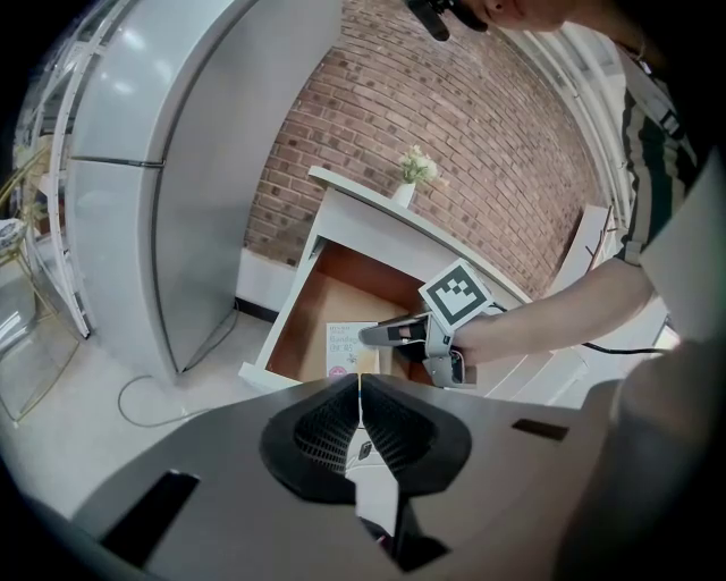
Need depth of the flower vase at column 411, row 171 from the camera. Measure in m.
0.581 metres

How far from the surface at column 505, row 183 is the flower vase at column 411, row 171 (m)?
0.701 metres

In this picture, how far from the camera is the surface at column 410, row 277 (m)?
0.402 metres

Is the drawer at column 307, row 323 nearer than 0.2 metres to the camera or not? True or false?
false

Estimate the distance between the camera and the surface at column 398, row 193. Measure in m.
0.665 metres

Depth estimate for the surface at column 225, row 294, please. Measure in m.
0.707 metres

